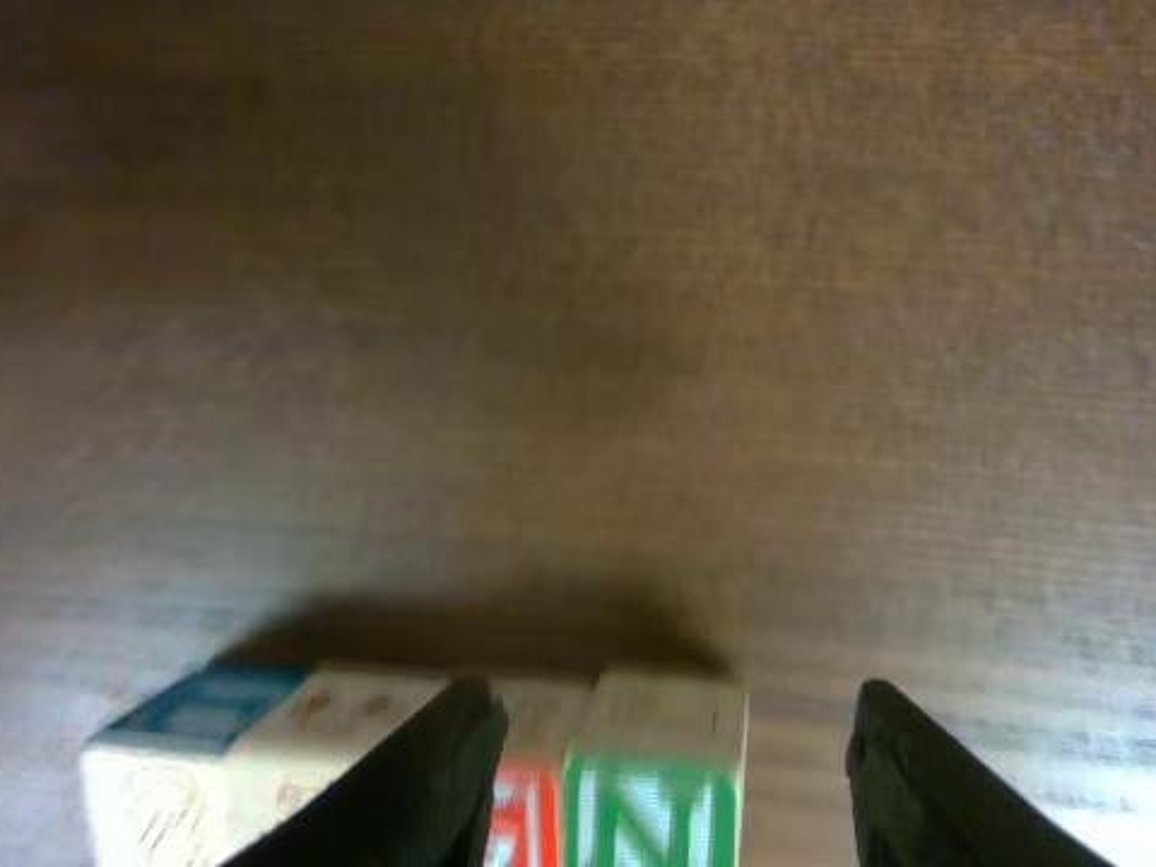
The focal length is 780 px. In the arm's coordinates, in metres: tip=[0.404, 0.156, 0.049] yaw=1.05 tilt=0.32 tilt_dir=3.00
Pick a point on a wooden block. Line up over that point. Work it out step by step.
Wooden block: pixel (658, 750)
Where the gripper would land: (707, 570)
Gap right in the image ≈ -0.005 m
Gap up in the image ≈ -0.025 m
Image right, in the arm's axes = (cos(yaw), sin(yaw)) = (cos(1.05), sin(1.05)) = (0.498, 0.867)
Image up, in the arm's axes = (-sin(yaw), cos(yaw)) = (-0.867, 0.498)
Move = gap right × image right + gap up × image up = -0.005 × (0.498, 0.867) + (-0.025) × (-0.867, 0.498) = (0.019, -0.017) m
Goal = tip + move = (0.404, 0.156) + (0.019, -0.017) = (0.423, 0.139) m
Length of the move = √(0.019² + (-0.017)²) = 0.025 m
Lined up before moving (within 0.02 m)? 0.025 ≥ 0.02, so no
